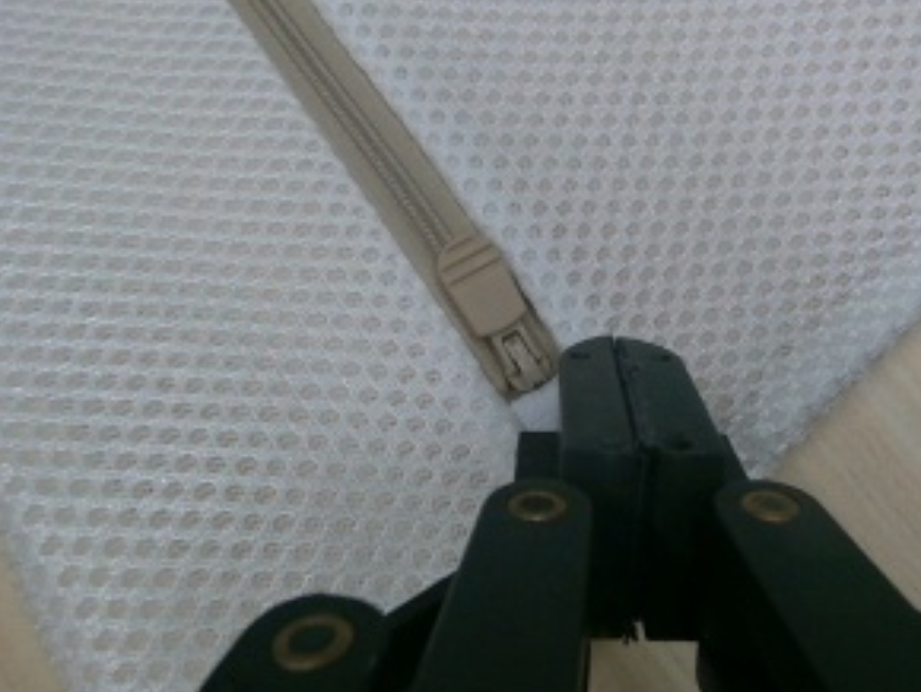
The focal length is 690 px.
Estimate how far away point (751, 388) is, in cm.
10.2
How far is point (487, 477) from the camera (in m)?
0.10
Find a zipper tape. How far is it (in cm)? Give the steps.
Pixel: (458, 265)
Edges: (363, 190), (420, 150)
Apparent span = √((420 - 363)² + (190 - 150)²) = 70 px
True span ≈ 1.3 cm
Depth = focal length · true span / apparent span = 690 · 1.3 / 70 = 12.8 cm
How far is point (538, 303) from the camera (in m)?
0.11
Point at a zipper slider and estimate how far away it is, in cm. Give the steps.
Pixel: (493, 306)
Edges: (466, 329), (522, 298)
Apparent span = √((522 - 466)² + (329 - 298)²) = 64 px
True span ≈ 1.1 cm
Depth = focal length · true span / apparent span = 690 · 1.1 / 64 = 11.9 cm
